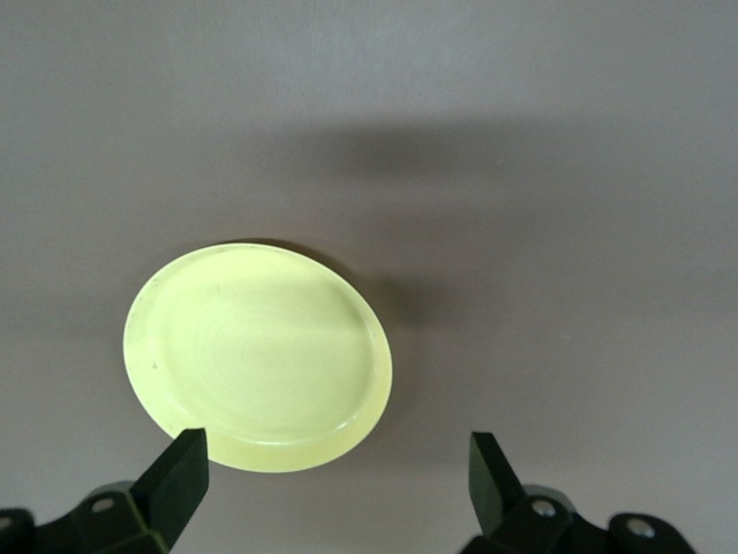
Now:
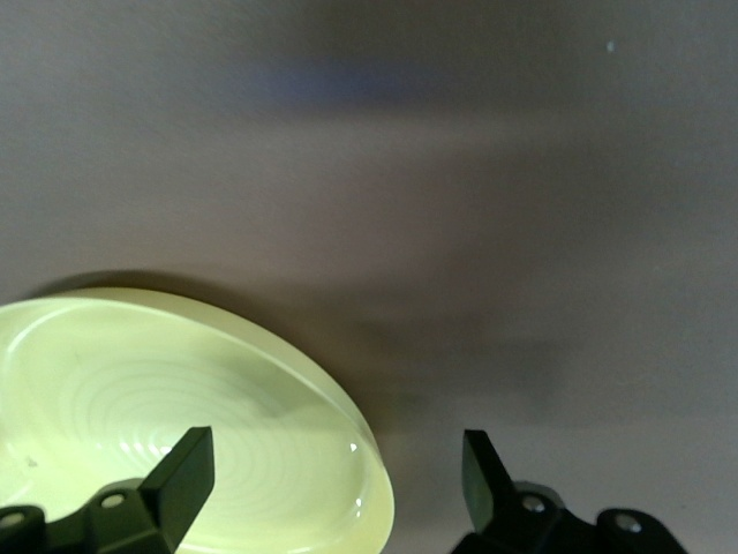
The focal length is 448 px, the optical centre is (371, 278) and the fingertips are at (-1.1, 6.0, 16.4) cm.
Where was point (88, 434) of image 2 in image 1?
[202, 344]
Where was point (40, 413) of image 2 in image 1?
[176, 328]
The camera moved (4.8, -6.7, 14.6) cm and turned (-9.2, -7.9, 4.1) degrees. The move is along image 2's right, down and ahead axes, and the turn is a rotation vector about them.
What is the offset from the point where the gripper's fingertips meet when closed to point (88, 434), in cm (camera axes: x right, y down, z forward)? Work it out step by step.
In image 1: (202, 344)
Lens distortion: small
Corrected for the turn = (202, 344) rotated by (9.2, 7.9, -4.1) degrees = (273, 279)
Parallax in x = 273 - 88 = 185 px
Pixels from centre = 273 - 371 = -98 px
Depth = (focal length * move right - pixels from centre * move ahead) / parallax = (448 * 4.8 - (-98) * 14.6) / 185 = (2150.4 - (-1430.8)) / 185 = 3581.2 / 185 = 19.4 cm
Right of the camera ~ -12.5 cm
Down from the camera ~ 6.8 cm
Offset = (right, down, depth) - fingertips = (-12.5, 6.8, 19.4) - (-1.1, 6.0, 16.4) = (-11.4, 0.8, 3.0) cm
Between the fingers? no
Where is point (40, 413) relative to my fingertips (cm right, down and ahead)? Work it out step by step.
In image 1: (176, 328)
Lens distortion: small
Corrected for the turn = (176, 328) rotated by (9.2, 7.9, -4.1) degrees = (248, 266)
Parallax in x = 248 - 40 = 208 px
Pixels from centre = 248 - 371 = -123 px
Depth = (focal length * move right - pixels from centre * move ahead) / parallax = (448 * 4.8 - (-123) * 14.6) / 208 = (2150.4 - (-1795.8)) / 208 = 3946.2 / 208 = 19.0 cm
Right of the camera ~ -14.2 cm
Down from the camera ~ 5.8 cm
Offset = (right, down, depth) - fingertips = (-14.2, 5.8, 19.0) - (-1.1, 6.0, 16.4) = (-13.1, -0.2, 2.6) cm
Between the fingers? no
